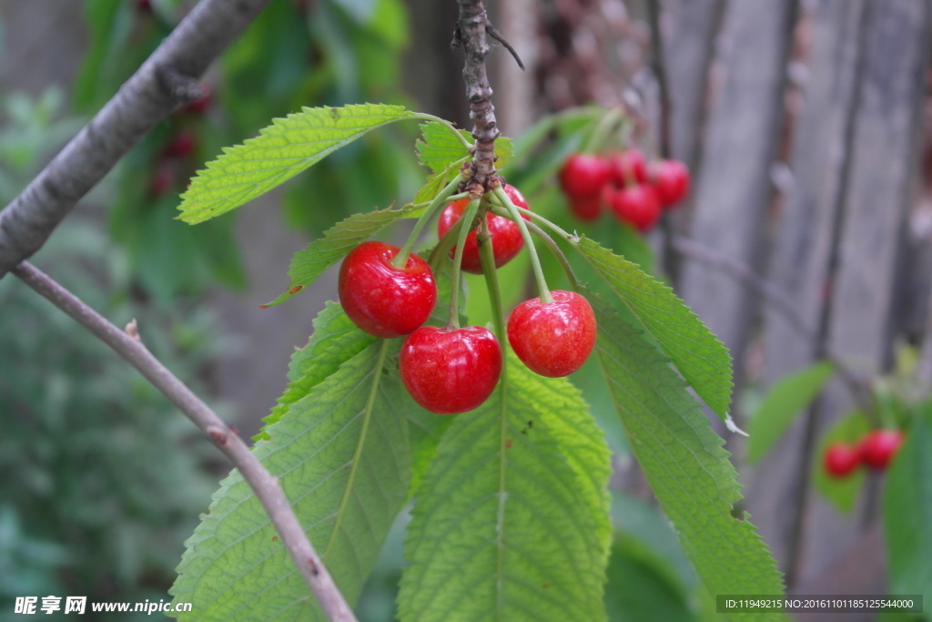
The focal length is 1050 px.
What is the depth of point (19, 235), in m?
0.220
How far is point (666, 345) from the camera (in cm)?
21.8
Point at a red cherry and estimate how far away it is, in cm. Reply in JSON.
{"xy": [450, 367], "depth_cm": 20.7}
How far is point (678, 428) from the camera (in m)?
0.221
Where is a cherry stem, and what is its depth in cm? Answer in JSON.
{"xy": [459, 261], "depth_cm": 21.0}
